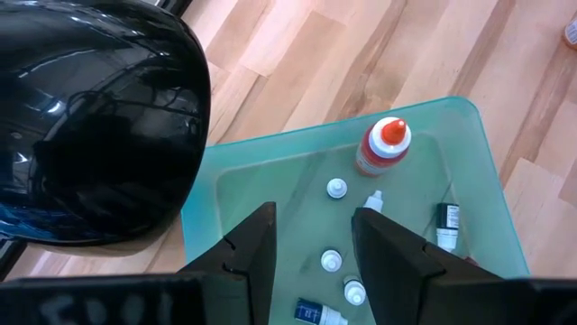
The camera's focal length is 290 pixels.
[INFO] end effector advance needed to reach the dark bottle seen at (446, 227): 13 centimeters
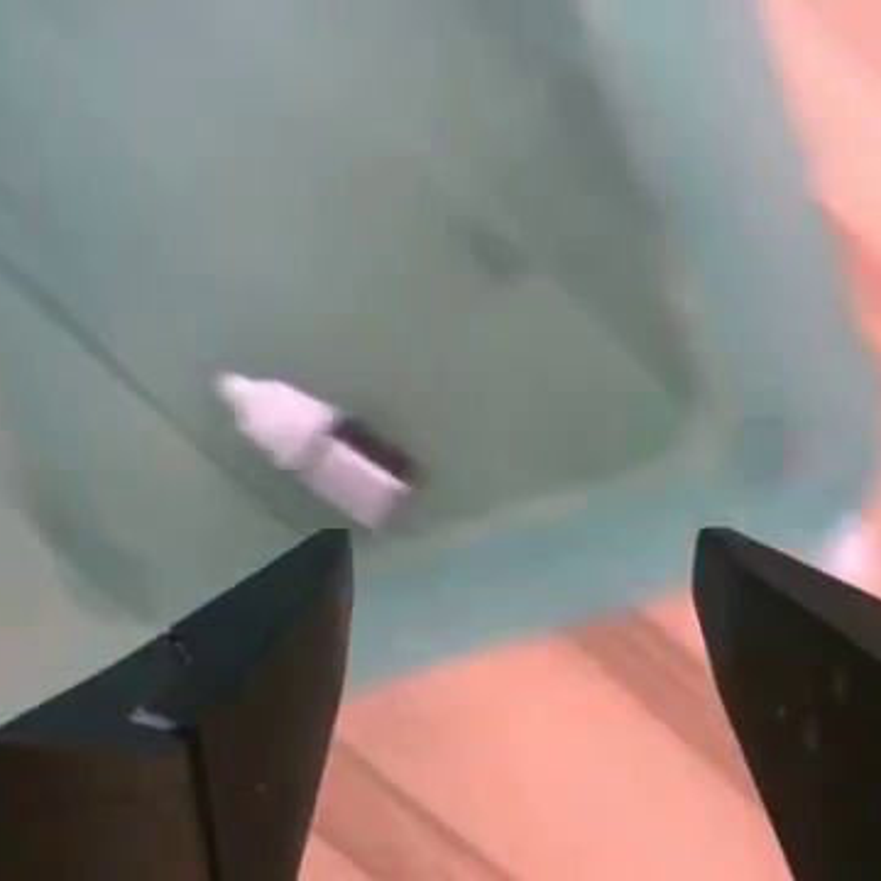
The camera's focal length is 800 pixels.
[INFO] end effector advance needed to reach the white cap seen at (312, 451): 9 centimeters
